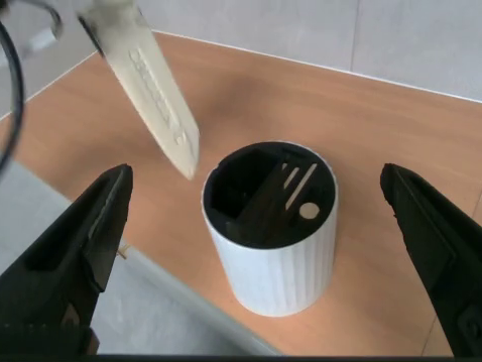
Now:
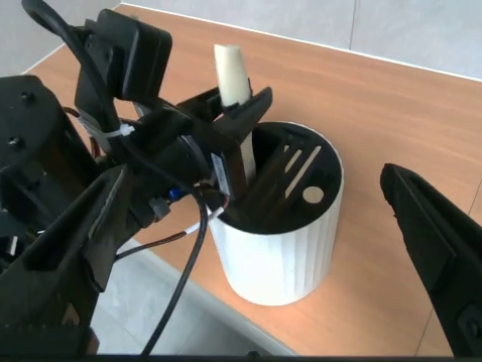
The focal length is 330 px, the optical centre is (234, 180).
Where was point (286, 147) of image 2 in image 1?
[284, 165]
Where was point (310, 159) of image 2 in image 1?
[306, 177]
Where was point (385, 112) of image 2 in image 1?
[385, 131]
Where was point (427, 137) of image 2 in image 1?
[426, 155]
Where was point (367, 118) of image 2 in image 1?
[368, 137]
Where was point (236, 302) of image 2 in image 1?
[240, 314]
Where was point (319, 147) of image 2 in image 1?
[314, 165]
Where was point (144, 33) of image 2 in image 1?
moved
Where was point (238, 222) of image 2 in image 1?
[238, 237]
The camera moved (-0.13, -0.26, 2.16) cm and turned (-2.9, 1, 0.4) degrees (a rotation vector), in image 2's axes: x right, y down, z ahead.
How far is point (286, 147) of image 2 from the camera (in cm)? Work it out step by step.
Match in image 1: (284, 165)
Lens distortion: small
With the camera's turn undone = (284, 165) rotated by (2.9, -1, -0.4) degrees = (278, 148)
Parallax in x = 278 − 286 = -8 px, too small to triangulate
Estimated depth ≈ 37.2 cm
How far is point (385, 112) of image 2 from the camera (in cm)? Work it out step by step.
Match in image 1: (385, 131)
Lens distortion: small
With the camera's turn undone = (385, 131) rotated by (2.9, -1, -0.4) degrees = (379, 113)
Parallax in x = 379 − 385 = -6 px, too small to triangulate
Estimated depth ≈ 65.3 cm
